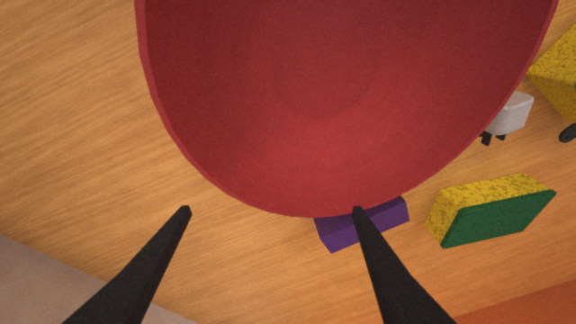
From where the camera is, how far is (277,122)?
15.8 centimetres

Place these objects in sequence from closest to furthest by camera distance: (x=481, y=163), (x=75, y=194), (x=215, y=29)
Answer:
(x=215, y=29) → (x=75, y=194) → (x=481, y=163)

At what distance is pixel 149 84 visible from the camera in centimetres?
8.6

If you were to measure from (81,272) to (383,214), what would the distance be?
319mm

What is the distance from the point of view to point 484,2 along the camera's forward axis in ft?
0.36

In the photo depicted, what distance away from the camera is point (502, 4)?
10.6 cm

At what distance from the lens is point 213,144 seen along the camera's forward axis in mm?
125

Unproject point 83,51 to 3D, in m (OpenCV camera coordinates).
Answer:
(-0.115, -0.062, 0.120)

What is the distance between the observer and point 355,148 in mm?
170

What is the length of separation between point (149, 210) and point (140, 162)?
0.05 meters

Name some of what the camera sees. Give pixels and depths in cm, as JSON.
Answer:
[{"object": "plug", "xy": [508, 117], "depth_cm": 15.3}, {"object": "sponge", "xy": [486, 209], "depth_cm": 21.9}, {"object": "bowl", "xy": [331, 90], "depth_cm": 15.2}, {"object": "block", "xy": [344, 228], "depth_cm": 20.1}]

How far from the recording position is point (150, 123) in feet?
0.49

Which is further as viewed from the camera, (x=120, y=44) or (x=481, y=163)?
(x=481, y=163)

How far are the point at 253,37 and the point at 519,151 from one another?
0.971 feet

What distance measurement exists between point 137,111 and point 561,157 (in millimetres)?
431

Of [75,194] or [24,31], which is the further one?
[75,194]

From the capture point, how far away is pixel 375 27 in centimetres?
13.3

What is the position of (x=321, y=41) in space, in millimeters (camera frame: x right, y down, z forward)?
(21, -75, 133)
